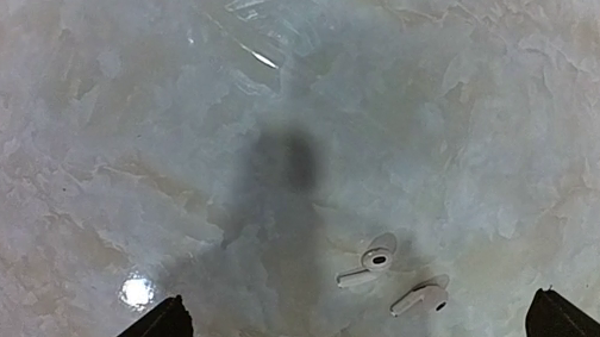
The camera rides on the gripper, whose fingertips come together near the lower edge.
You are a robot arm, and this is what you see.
1. I'd like the distance from the camera to the earbud at 431,295. (Unit: centimetres)
21.7
2. Looking at the image, is the earbud at 431,295 situated on the gripper's left or right?
right
